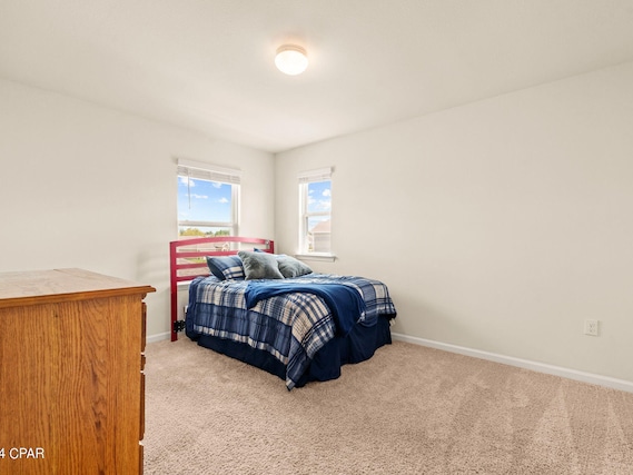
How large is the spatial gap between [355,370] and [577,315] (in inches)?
69.8

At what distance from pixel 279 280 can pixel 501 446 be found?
7.67 ft

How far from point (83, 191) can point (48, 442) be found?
2.87 metres

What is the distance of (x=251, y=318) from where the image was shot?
2884mm

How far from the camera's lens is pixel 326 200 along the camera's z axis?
440 centimetres

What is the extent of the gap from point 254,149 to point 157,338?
104 inches

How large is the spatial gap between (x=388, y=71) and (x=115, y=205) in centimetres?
280

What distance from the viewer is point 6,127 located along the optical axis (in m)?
2.74

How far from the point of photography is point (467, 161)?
315 centimetres

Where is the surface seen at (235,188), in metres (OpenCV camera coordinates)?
(-1.07, -0.65, 4.49)

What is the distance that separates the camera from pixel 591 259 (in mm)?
2529

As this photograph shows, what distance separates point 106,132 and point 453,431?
147 inches

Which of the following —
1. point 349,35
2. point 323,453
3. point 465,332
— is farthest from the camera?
point 465,332

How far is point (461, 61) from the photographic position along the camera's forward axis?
241cm

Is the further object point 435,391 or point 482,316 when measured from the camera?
point 482,316

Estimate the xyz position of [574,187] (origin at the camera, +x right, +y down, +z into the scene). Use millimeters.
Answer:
(1995, -388, 2590)

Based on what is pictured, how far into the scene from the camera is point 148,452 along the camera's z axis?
1705 millimetres

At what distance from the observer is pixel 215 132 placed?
4.01m

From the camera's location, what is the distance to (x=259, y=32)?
210 centimetres

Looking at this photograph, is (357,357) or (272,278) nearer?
(357,357)

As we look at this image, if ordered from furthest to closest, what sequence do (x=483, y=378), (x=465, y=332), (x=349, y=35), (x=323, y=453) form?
1. (x=465, y=332)
2. (x=483, y=378)
3. (x=349, y=35)
4. (x=323, y=453)

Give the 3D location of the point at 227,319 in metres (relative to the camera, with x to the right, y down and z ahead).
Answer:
(-0.82, 0.75, 3.11)

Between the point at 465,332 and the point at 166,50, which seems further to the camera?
the point at 465,332
